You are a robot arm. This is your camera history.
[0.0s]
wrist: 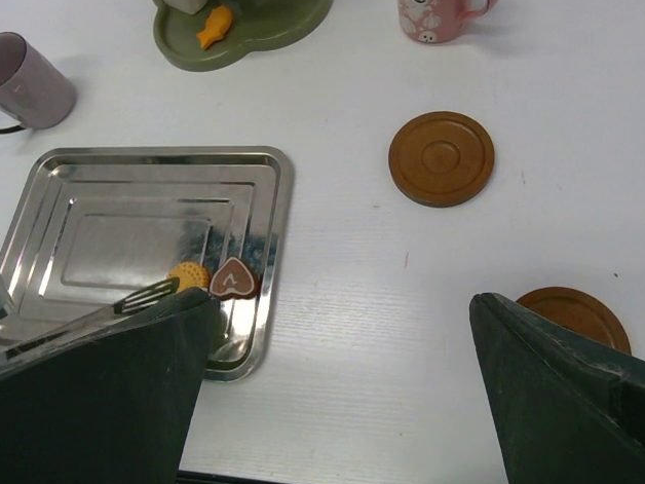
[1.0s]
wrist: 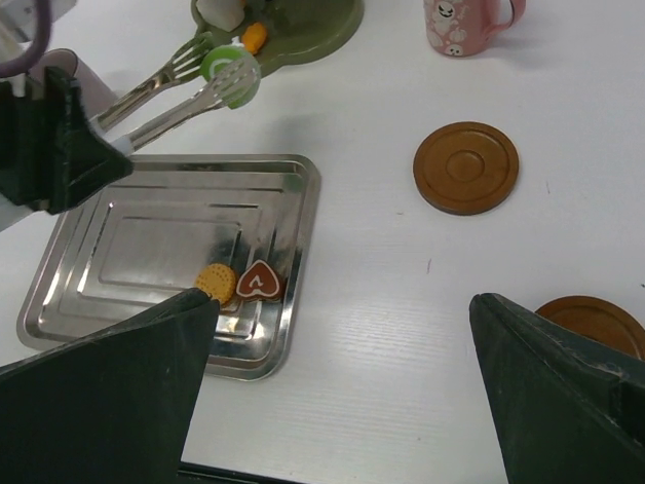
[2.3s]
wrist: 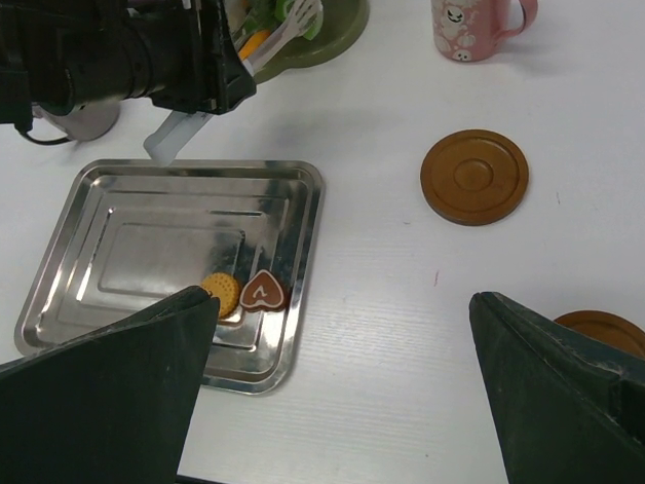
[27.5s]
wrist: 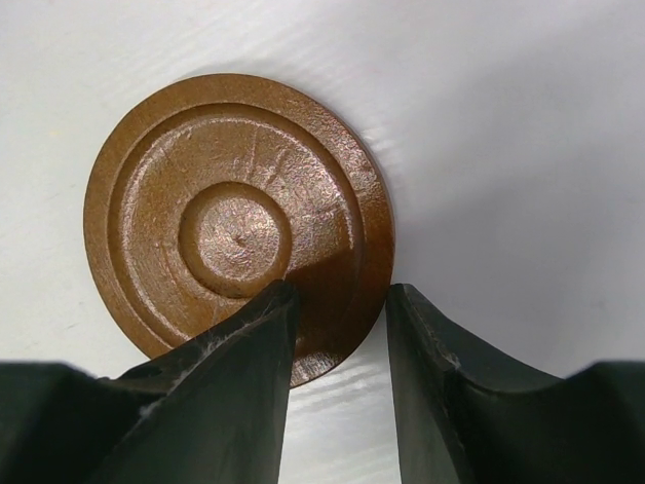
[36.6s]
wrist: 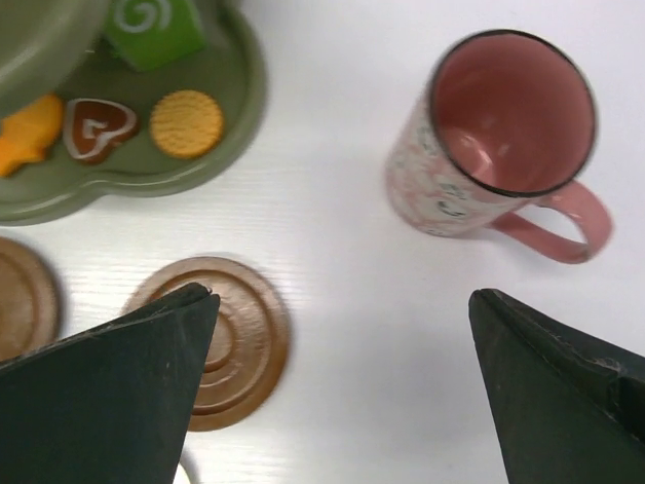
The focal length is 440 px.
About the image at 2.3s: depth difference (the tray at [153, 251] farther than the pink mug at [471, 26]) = 7.7 centimetres.
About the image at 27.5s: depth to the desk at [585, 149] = 13.2 centimetres.
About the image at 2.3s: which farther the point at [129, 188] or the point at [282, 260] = The point at [129, 188].
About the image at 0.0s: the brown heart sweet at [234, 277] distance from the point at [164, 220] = 12.2 centimetres.
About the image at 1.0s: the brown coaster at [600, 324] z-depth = 36.8 centimetres.
